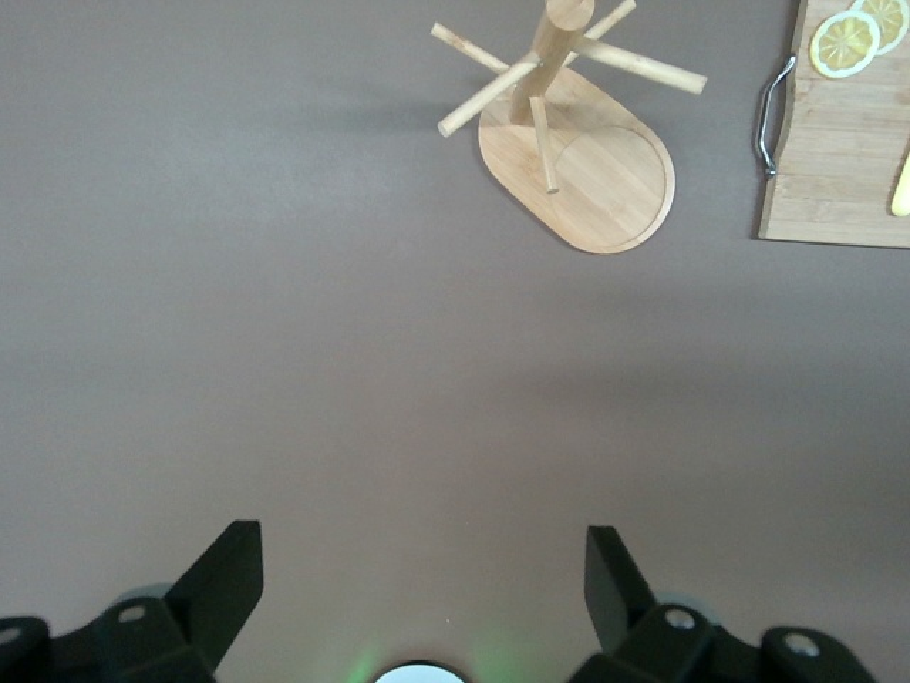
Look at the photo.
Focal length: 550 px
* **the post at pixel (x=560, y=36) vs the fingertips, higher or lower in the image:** Higher.
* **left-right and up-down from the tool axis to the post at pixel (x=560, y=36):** Right 0.06 m and up 0.21 m.
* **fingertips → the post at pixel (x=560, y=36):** 0.27 m.
